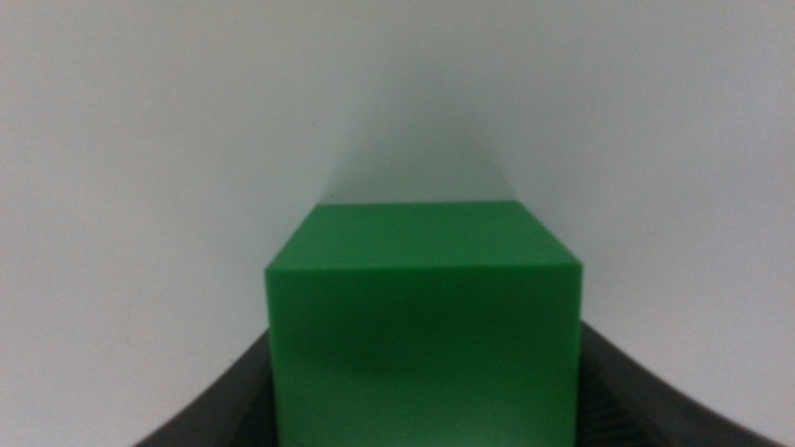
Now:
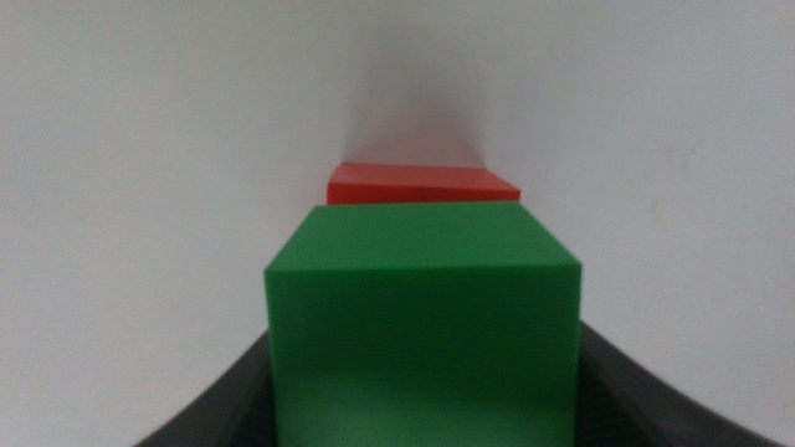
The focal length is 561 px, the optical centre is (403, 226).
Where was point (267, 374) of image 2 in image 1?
on the gripper
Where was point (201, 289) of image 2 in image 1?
out of view
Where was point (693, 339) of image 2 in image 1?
out of view
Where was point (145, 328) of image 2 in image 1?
out of view
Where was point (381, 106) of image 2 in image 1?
out of view
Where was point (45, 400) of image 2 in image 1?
out of view
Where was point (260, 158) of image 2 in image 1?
out of view
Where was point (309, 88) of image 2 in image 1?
out of view
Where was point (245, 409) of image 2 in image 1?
on the gripper
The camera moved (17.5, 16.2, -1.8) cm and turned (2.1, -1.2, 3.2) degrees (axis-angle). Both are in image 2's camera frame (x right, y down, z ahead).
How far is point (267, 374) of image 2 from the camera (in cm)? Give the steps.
In image 1: it moves with the camera, so can't triangulate
Estimated depth ~ 9.4 cm
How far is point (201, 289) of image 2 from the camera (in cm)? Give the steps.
In image 1: out of view, so can't triangulate
Estimated depth ~ 19.7 cm
